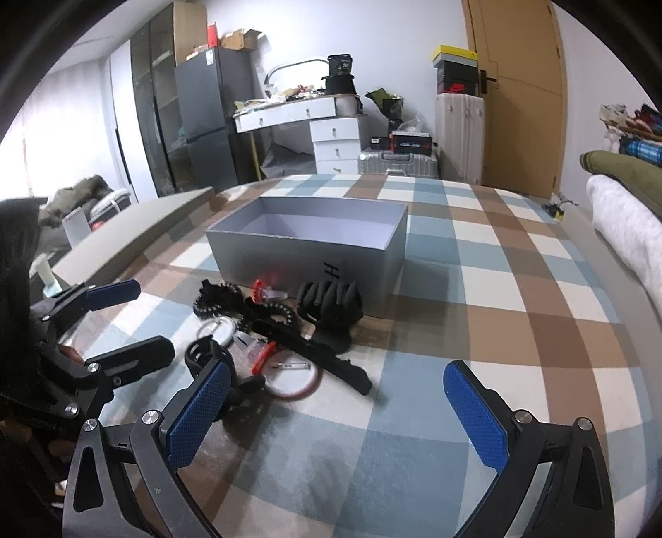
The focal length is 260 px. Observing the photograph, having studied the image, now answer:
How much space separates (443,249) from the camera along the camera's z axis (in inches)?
11.21

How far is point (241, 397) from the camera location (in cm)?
14.0

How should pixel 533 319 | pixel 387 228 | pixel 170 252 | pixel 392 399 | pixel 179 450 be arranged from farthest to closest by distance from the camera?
pixel 170 252
pixel 387 228
pixel 533 319
pixel 392 399
pixel 179 450

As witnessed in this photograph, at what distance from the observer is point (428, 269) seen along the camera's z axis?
25.6cm

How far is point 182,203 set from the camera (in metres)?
0.415

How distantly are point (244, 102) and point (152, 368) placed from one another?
2.246 metres

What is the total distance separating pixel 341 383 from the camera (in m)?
0.163

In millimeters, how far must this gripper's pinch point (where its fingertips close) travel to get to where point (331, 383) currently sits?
45

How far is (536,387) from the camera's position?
0.438 ft

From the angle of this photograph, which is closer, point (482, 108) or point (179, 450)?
point (179, 450)

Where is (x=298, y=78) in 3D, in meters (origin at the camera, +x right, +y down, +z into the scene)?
(-0.328, -1.709, 1.552)

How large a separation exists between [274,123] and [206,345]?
188.7 centimetres

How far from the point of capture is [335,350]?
18.1 cm

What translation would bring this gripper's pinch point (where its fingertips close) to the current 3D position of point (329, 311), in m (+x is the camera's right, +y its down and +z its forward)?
(-0.007, -0.021, 0.039)

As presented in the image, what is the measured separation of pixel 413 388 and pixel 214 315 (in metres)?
0.184

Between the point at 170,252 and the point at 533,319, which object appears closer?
the point at 533,319

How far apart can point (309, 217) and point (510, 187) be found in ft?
7.331

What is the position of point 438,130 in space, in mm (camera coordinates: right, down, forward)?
(685, -1081, 1413)

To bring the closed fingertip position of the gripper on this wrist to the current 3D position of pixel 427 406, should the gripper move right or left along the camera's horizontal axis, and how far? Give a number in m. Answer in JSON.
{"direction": "right", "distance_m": 0.055}

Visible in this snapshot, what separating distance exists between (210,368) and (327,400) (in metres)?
0.085

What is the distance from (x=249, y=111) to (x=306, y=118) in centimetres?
48.7

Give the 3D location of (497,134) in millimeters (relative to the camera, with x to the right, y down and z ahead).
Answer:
(1281, -1235, 1489)

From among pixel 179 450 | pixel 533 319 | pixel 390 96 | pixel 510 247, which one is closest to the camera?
pixel 179 450

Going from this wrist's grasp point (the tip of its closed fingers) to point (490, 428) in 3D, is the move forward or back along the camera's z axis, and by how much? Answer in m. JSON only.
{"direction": "back", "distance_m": 0.066}

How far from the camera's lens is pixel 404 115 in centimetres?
161.2

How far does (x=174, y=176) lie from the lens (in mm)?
2090

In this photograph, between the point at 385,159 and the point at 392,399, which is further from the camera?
the point at 385,159
